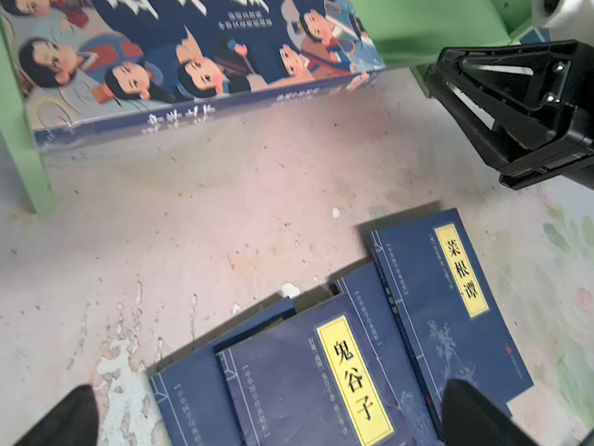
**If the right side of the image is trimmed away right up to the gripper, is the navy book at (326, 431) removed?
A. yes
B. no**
A

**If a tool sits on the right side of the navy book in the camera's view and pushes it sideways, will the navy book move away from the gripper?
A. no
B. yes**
A

